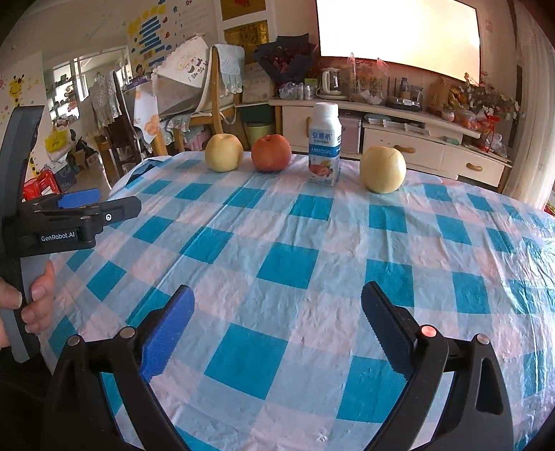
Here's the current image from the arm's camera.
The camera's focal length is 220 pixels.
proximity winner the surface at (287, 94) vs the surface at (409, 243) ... The surface at (409, 243).
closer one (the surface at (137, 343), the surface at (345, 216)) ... The surface at (137, 343).
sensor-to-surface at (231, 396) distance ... 5.1 inches.
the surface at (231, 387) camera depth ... 5.4 inches.
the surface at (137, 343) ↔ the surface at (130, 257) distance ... 9.9 inches.
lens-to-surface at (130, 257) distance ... 10.1 inches.
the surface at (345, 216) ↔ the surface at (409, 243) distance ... 3.8 inches.
